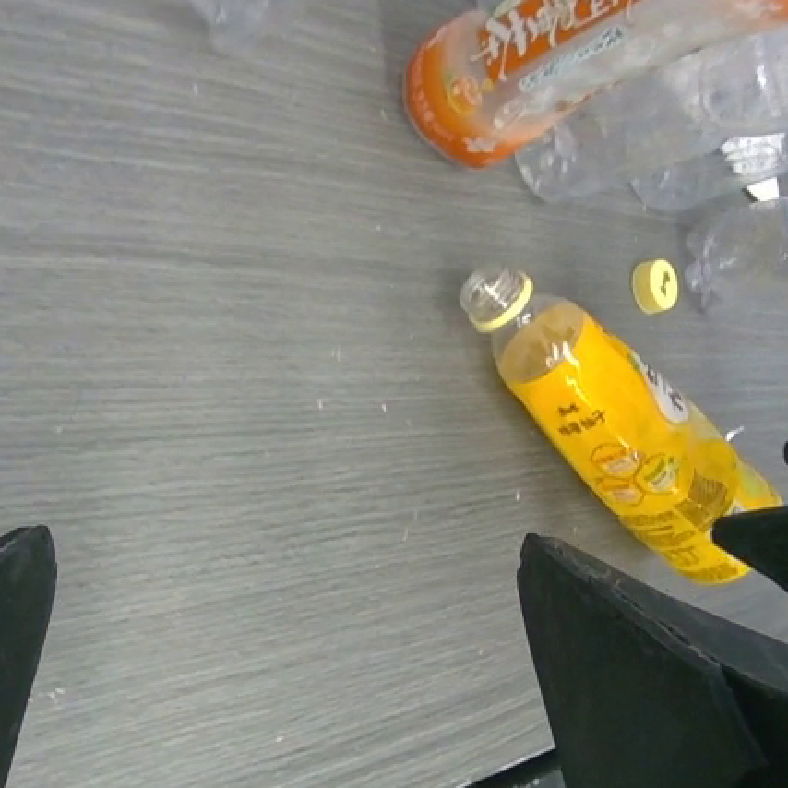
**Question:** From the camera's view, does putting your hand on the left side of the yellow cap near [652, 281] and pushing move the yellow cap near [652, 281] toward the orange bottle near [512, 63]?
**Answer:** No.

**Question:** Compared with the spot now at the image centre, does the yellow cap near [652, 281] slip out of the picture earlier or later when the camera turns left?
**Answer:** Earlier.

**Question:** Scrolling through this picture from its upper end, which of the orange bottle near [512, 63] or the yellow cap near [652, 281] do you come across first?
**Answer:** The orange bottle.

